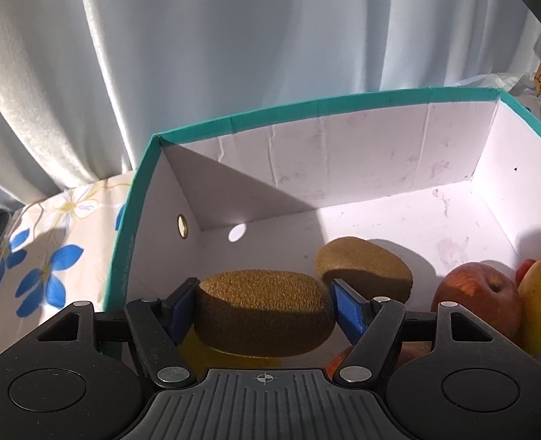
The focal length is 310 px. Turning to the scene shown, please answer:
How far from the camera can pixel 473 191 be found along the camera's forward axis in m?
0.26

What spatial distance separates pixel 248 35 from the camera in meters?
0.29

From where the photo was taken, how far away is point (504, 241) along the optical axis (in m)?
0.22

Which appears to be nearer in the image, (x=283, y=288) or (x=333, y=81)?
(x=283, y=288)

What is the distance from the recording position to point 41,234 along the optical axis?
1.008 ft

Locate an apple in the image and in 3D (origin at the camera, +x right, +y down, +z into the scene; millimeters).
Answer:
(478, 301), at (116, 46, 139)

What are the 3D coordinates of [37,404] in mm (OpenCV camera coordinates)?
(-48, 39, 41)

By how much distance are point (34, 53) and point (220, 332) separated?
1.017ft

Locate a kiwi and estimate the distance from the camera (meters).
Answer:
[263, 311], 0.118 meters

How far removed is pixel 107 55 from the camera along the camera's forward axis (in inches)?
9.17

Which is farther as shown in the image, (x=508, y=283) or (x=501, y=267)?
(x=501, y=267)

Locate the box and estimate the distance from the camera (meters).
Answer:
(304,105), 0.195 meters

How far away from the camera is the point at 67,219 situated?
319mm

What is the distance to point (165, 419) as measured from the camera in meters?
0.05

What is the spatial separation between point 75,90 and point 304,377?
0.34 metres

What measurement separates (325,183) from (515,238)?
184 millimetres

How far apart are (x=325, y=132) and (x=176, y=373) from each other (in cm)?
18.9

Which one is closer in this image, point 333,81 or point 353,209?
point 353,209

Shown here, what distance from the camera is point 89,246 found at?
0.933 feet

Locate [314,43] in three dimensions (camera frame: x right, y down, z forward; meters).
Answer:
(0.052, -0.205, 0.315)
